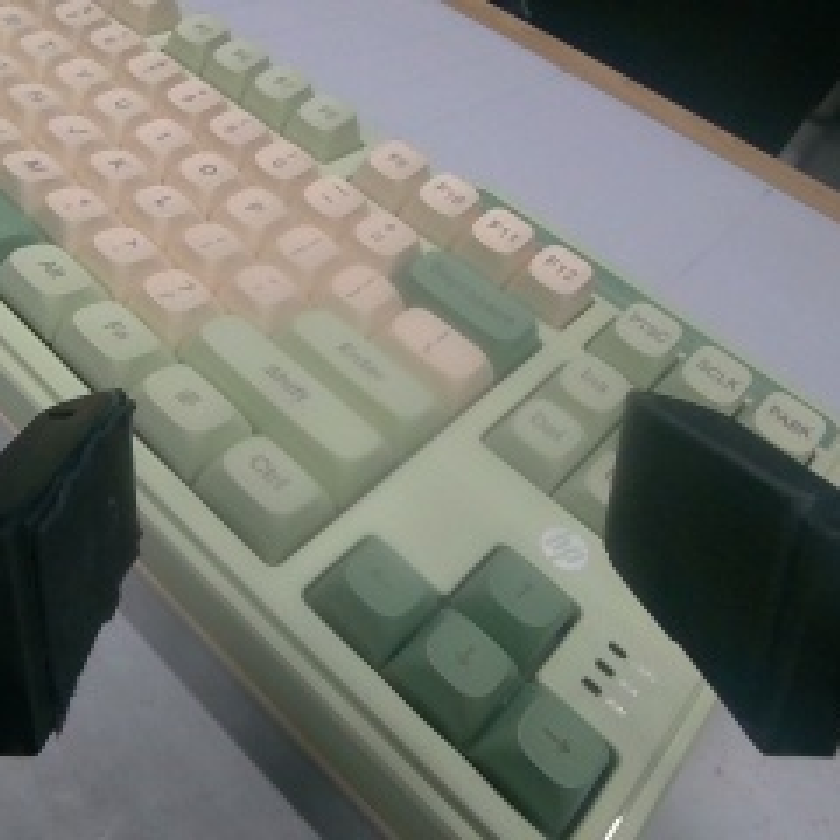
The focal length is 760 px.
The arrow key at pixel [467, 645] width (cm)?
1.7 cm

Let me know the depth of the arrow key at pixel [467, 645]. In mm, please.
129 mm

